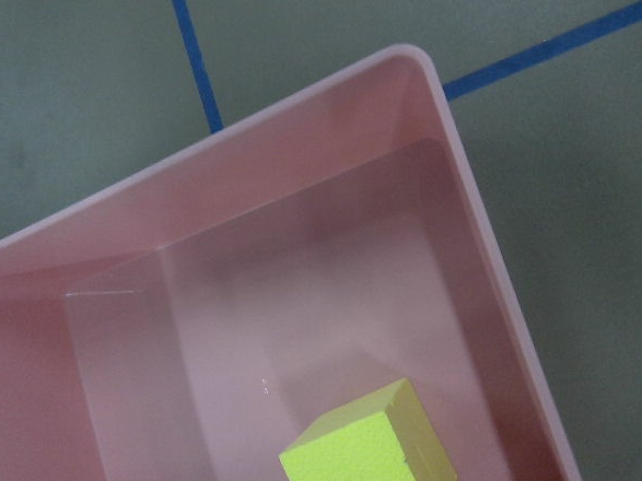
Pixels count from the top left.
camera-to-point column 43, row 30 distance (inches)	16
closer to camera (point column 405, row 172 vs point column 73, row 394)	point column 405, row 172
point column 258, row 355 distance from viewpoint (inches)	13
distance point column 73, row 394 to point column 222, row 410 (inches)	5
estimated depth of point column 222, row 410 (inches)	14
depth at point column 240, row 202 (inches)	13
